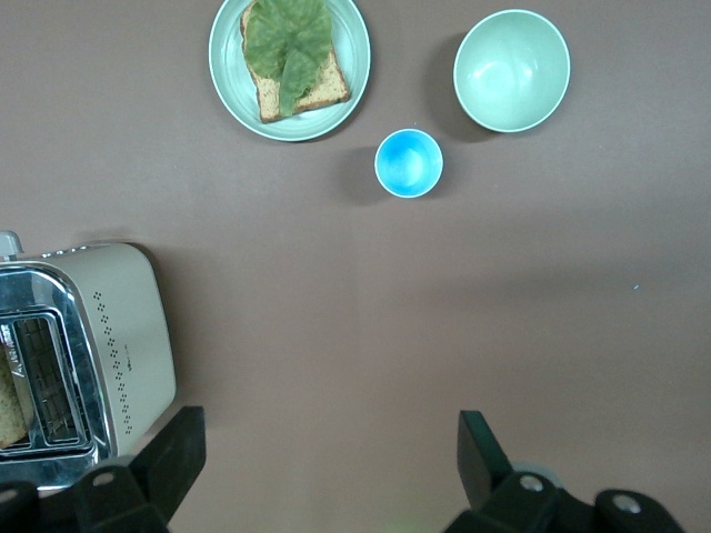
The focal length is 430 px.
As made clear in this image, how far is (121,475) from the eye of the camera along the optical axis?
0.349 feet

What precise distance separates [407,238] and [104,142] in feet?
1.386

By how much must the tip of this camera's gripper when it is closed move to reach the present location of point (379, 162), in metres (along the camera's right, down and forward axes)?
(0.034, -0.191, 0.345)

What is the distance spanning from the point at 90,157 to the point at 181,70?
16.9 centimetres

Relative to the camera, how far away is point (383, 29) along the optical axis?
539 millimetres

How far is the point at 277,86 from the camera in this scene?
0.529 metres

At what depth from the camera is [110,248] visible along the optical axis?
1.794 feet

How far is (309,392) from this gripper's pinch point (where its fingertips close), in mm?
487

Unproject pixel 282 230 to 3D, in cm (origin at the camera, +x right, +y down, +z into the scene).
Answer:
(-10.4, -5.6, 58.8)

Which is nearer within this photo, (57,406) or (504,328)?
(57,406)

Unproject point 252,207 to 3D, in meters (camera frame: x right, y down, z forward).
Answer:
(-0.144, -0.087, 0.582)

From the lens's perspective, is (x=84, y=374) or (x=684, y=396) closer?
(x=84, y=374)

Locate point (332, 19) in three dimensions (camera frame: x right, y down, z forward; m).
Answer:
(-0.032, -0.311, 0.527)

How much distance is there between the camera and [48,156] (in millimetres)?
570

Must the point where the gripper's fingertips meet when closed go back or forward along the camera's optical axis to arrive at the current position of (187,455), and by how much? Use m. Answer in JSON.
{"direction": "back", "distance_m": 0.028}

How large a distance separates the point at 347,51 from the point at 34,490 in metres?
0.548

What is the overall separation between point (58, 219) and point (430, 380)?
568 millimetres

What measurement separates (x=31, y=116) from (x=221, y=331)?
14.82 inches

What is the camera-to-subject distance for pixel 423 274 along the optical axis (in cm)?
59.8

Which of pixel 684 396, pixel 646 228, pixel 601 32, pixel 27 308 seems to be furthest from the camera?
pixel 684 396

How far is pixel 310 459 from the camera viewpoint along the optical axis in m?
0.654

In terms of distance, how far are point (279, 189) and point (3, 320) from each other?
332mm

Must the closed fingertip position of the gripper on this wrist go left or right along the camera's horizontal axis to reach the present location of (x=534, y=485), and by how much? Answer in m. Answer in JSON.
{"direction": "right", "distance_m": 0.053}

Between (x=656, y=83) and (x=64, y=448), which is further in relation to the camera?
(x=656, y=83)

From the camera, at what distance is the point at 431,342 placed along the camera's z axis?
616mm

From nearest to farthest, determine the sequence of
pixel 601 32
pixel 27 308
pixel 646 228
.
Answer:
pixel 27 308
pixel 601 32
pixel 646 228

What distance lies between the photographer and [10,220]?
1.924 ft
